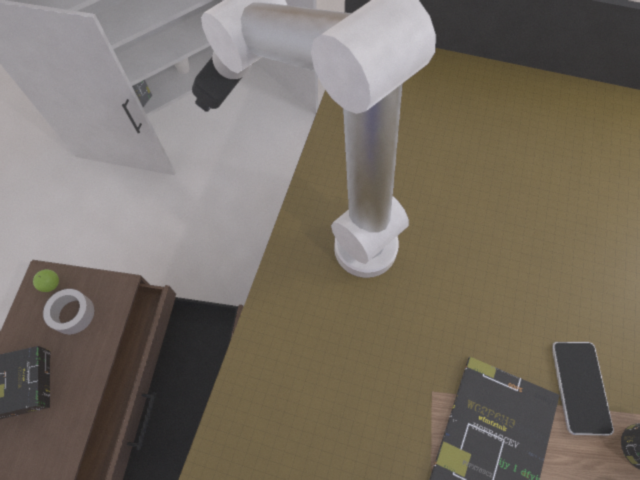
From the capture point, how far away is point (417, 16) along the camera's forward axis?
1.656 feet

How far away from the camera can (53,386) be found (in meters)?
1.21

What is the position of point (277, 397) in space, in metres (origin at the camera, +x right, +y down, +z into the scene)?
(-0.074, 0.273, 0.840)

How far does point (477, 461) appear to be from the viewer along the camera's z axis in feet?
2.58

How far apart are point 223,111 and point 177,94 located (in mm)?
224

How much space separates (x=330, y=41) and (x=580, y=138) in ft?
2.62

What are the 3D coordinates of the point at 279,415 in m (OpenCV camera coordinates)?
(-0.069, 0.300, 0.828)

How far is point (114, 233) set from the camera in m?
1.88

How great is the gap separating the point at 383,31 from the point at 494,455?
673 mm

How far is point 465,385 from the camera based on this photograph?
835mm

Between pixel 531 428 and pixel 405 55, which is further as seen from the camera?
pixel 531 428

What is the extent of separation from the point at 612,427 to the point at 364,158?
24.50 inches

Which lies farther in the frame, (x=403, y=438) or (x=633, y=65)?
(x=633, y=65)

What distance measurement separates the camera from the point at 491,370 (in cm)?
84.5

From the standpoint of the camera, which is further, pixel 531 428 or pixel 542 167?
pixel 542 167

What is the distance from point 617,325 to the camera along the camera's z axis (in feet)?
2.92

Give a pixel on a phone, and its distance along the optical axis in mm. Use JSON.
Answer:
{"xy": [582, 389], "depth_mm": 833}

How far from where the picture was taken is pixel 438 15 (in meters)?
1.10
